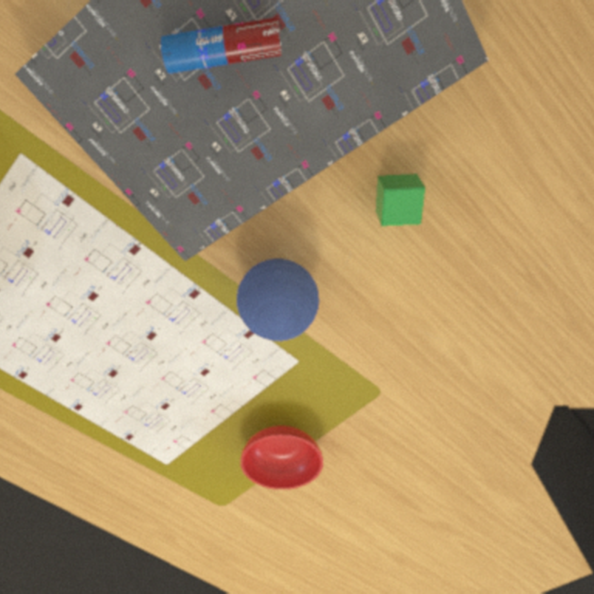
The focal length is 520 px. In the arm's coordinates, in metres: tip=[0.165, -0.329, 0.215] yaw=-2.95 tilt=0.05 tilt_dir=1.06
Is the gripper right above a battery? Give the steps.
Battery: at (221, 45)
Where the gripper would land: (269, 69)
Offset right in the image ≈ -0.028 m
Offset up in the image ≈ 0.016 m
Image right, in the arm's axes = (cos(yaw), sin(yaw)) = (cos(-2.95), sin(-2.95)) = (-0.982, -0.190)
Image up, in the arm's axes = (-sin(yaw), cos(yaw)) = (0.190, -0.982)
Move = offset right × image right + offset up × image up = -0.028 × (-0.982, -0.190) + 0.016 × (0.190, -0.982) = (0.031, -0.010) m
Goal = tip + move = (0.165, -0.329) + (0.031, -0.010) = (0.196, -0.339) m
Distance to move = √(0.031² + (-0.010)²) = 0.033 m
Lined up (within 0.02 m)? 0.033 ≥ 0.02, so no
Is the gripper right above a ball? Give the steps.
Ball: at (277, 299)
Where the gripper would land: (269, 69)
Offset right in the image ≈ 0.010 m
Offset up in the image ≈ -0.154 m
Image right, in the arm's axes = (cos(yaw), sin(yaw)) = (cos(-2.95), sin(-2.95)) = (-0.982, -0.190)
Image up, in the arm's axes = (-sin(yaw), cos(yaw)) = (0.190, -0.982)
Move = offset right × image right + offset up × image up = 0.010 × (-0.982, -0.190) + (-0.154) × (0.190, -0.982) = (-0.039, 0.149) m
Goal = tip + move = (0.165, -0.329) + (-0.039, 0.149) = (0.126, -0.180) m
Distance to move = √((-0.039)² + 0.149²) = 0.154 m
Lined up (within 0.02 m)? 0.154 ≥ 0.02, so no
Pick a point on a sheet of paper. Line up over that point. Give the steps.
Sheet of paper: at (96, 319)
Where the gripper would land: (269, 69)
Offset right in the image ≈ -0.154 m
Offset up in the image ≈ -0.221 m
Image right, in the arm's axes = (cos(yaw), sin(yaw)) = (cos(-2.95), sin(-2.95)) = (-0.982, -0.190)
Image up, in the arm's axes = (-sin(yaw), cos(yaw)) = (0.190, -0.982)
Move = offset right × image right + offset up × image up = -0.154 × (-0.982, -0.190) + (-0.221) × (0.190, -0.982) = (0.109, 0.246) m
Goal = tip + move = (0.165, -0.329) + (0.109, 0.246) = (0.274, -0.083) m
Distance to move = √(0.109² + 0.246²) = 0.269 m
Lined up to begin with (within 0.02 m)? 0.269 ≥ 0.02, so no
